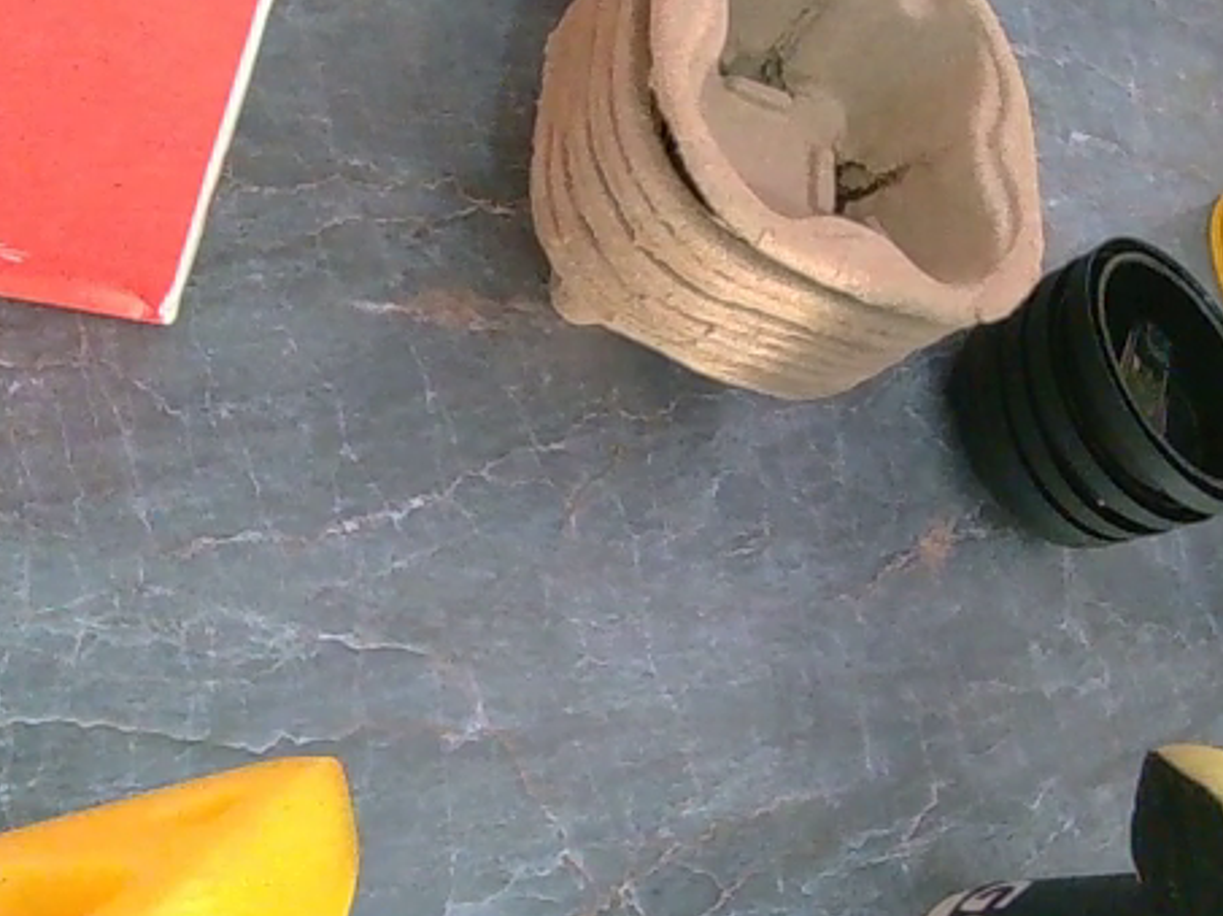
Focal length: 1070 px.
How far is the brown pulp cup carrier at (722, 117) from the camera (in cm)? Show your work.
Real size ~ 11.9 cm
Opposite edges: (538, 133), (1025, 91)
Apparent size = sqrt((1025 - 538)**2 + (133 - 91)**2) = 489 px
Distance = focal length * real size / apparent size = 1070 * 11.9 / 489 = 26.0 cm
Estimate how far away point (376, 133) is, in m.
0.27
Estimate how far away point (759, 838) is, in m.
0.27
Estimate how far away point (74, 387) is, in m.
0.22
